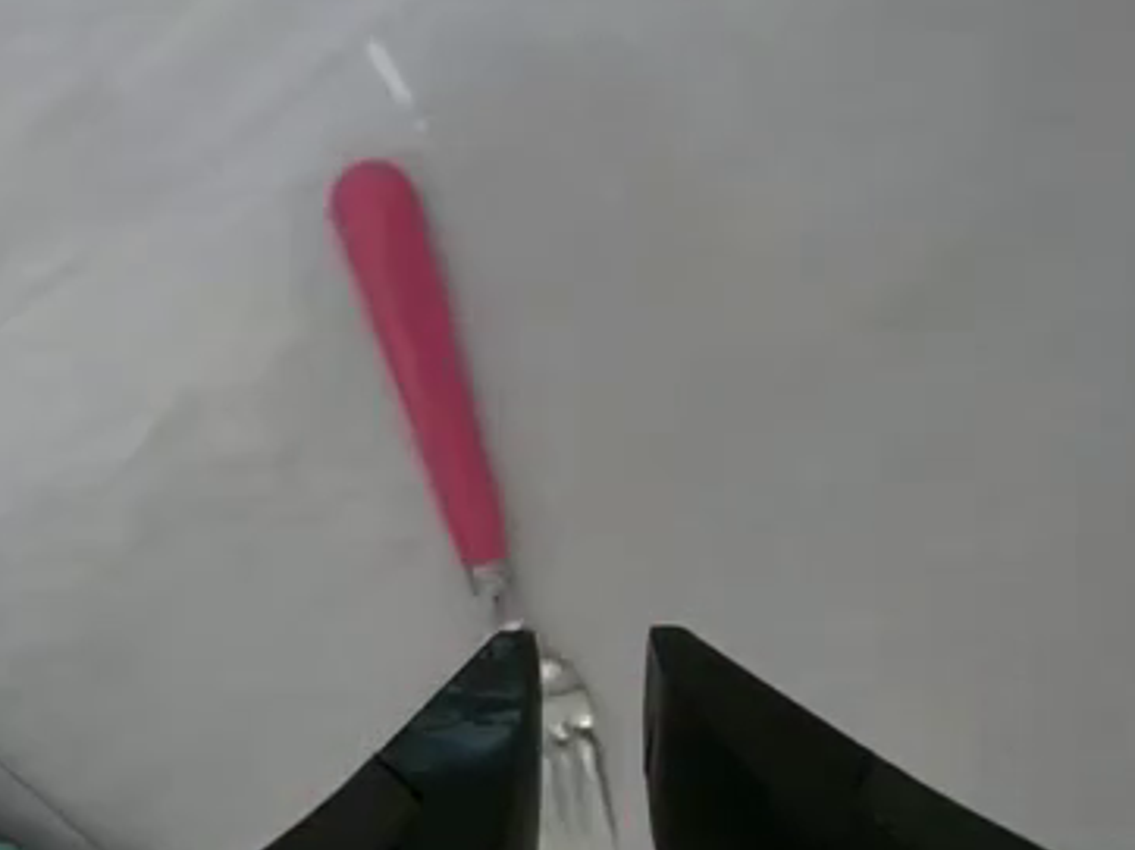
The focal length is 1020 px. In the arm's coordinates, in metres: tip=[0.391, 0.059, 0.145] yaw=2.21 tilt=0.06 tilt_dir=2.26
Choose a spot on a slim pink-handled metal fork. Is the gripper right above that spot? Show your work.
Slim pink-handled metal fork: pixel (380, 211)
Where the gripper would land: (493, 384)
Error right in the picture ≈ -0.025 m
Error up in the picture ≈ 0.041 m
Picture right, in the arm's axes = (cos(yaw), sin(yaw)) = (cos(2.21), sin(2.21)) = (-0.597, 0.803)
Picture up, in the arm's axes = (-sin(yaw), cos(yaw)) = (-0.803, -0.597)
Move = error right × picture right + error up × picture up = -0.025 × (-0.597, 0.803) + 0.041 × (-0.803, -0.597) = (-0.018, -0.045) m
Goal = tip + move = (0.391, 0.059) + (-0.018, -0.045) = (0.373, 0.014) m
Length of the move = √((-0.018)² + (-0.045)²) = 0.048 m
Lined up (within 0.02 m)? 0.048 ≥ 0.02, so no
